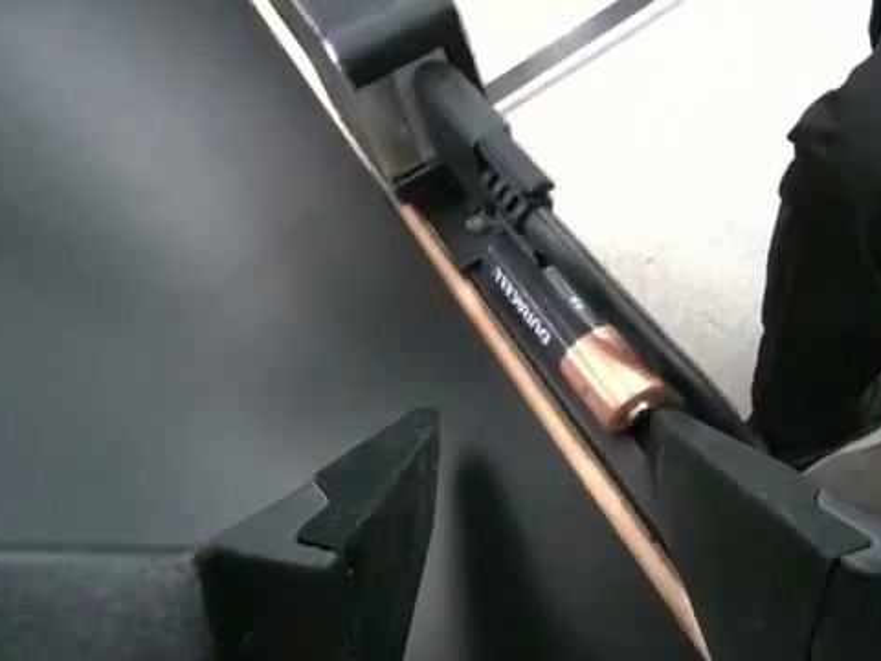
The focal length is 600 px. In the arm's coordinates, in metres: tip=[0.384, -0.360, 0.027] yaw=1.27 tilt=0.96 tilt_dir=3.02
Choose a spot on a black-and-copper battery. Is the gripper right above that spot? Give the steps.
Black-and-copper battery: at (566, 342)
Spot straight below the gripper: (562, 472)
Offset right in the picture ≈ 0.005 m
Offset up in the picture ≈ 0.017 m
Picture right, in the arm's axes = (cos(yaw), sin(yaw)) = (cos(1.27), sin(1.27)) = (0.296, 0.955)
Picture up, in the arm's axes = (-sin(yaw), cos(yaw)) = (-0.955, 0.296)
Move = offset right · picture right + offset up · picture up = 0.005 · (0.296, 0.955) + 0.017 · (-0.955, 0.296) = (-0.015, 0.010) m
Goal = tip + move = (0.384, -0.360) + (-0.015, 0.010) = (0.369, -0.350) m
Length of the move = √((-0.015)² + 0.010²) = 0.018 m
Lined up (within 0.02 m)? 0.018 < 0.02, so yes
